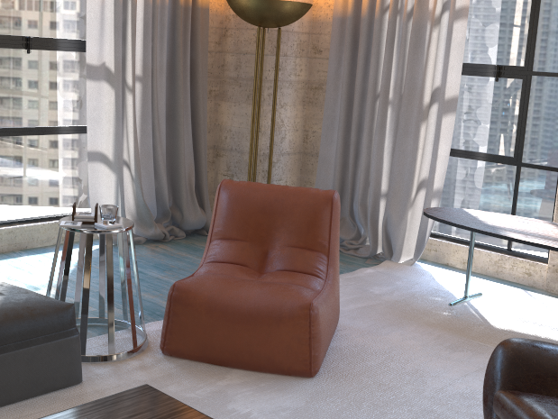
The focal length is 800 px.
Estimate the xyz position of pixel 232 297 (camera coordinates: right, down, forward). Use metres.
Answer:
(-0.22, 0.41, 3.75)

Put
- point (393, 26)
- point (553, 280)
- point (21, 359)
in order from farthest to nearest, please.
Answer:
point (393, 26) → point (553, 280) → point (21, 359)

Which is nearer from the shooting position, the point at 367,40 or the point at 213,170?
the point at 367,40

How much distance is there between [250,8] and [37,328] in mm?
3012

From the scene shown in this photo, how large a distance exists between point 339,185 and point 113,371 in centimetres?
307

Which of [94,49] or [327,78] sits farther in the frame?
[327,78]

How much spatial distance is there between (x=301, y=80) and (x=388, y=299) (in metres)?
2.37

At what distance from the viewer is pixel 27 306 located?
3260mm

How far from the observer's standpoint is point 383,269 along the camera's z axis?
5711 mm

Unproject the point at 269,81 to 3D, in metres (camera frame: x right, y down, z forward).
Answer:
(-0.07, -1.02, 6.36)

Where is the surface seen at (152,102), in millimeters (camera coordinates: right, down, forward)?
(-942, -801, 5895)

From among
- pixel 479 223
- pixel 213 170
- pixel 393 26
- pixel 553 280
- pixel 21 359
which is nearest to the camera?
pixel 21 359

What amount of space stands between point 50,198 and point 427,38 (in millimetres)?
2932

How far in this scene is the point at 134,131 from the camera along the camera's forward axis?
573 centimetres

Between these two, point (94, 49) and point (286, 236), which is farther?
point (94, 49)

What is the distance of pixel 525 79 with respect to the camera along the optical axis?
5532 mm

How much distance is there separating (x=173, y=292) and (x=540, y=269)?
2.88 metres

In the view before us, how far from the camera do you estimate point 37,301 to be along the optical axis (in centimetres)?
332

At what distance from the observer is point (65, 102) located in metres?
5.64

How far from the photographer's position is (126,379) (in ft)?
11.5

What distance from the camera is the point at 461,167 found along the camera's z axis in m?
5.93

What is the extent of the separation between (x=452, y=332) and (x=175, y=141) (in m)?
2.65

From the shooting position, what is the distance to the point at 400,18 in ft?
19.2
